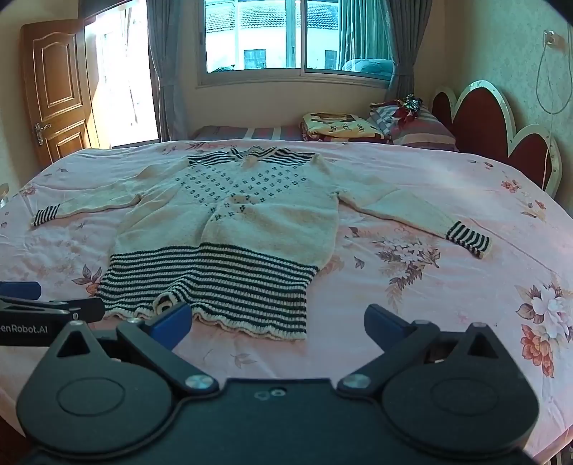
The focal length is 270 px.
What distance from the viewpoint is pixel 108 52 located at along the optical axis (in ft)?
5.81

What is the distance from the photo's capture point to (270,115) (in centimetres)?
192.9

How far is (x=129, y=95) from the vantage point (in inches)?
91.04

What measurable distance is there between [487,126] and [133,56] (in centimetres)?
328.2

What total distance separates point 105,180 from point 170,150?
8.81 inches

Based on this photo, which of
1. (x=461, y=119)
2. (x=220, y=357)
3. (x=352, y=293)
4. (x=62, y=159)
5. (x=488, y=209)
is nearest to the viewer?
(x=220, y=357)

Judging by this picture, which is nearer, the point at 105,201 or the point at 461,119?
the point at 105,201

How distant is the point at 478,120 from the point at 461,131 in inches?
7.86

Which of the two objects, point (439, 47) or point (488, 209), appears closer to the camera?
point (488, 209)

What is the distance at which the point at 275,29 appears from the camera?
1.64 meters

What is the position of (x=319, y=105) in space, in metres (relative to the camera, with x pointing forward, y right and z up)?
(1.882, 0.307, 1.093)

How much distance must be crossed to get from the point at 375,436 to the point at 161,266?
1.155 feet

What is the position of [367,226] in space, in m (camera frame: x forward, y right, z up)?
(0.422, 0.143, 0.029)

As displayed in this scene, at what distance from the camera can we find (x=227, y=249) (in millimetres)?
363

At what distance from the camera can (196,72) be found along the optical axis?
5.672 feet

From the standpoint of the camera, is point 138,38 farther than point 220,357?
Yes

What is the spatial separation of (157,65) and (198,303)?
206.2 centimetres

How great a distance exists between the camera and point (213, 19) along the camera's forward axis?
1.53 meters

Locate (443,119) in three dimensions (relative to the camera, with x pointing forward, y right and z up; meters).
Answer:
(1.618, 1.260, 0.971)

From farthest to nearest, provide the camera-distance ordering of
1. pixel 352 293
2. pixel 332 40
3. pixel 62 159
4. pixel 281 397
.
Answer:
1. pixel 332 40
2. pixel 62 159
3. pixel 352 293
4. pixel 281 397

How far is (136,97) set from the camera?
2.36 metres

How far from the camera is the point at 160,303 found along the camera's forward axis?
27.4cm

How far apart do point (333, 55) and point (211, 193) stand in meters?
2.14
